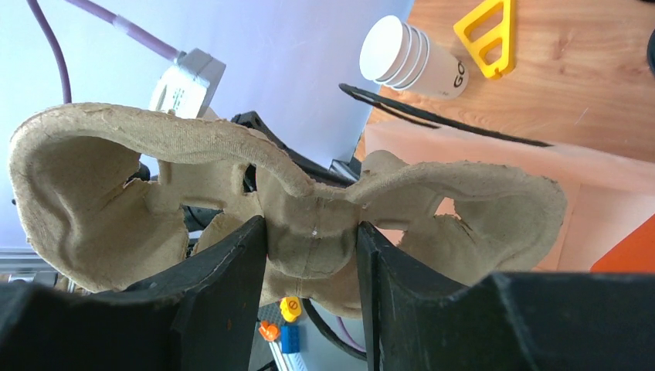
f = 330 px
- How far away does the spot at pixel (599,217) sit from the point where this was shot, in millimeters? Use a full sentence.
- The z-distance from the camera to the spot at pixel (599,217) is 359 mm.
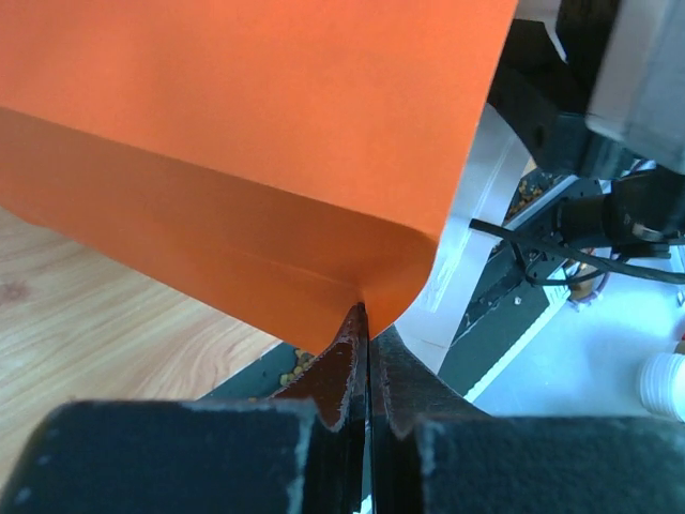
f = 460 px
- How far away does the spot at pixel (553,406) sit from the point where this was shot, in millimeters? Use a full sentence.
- The z-distance from the camera to the spot at pixel (553,406) is 533 mm.
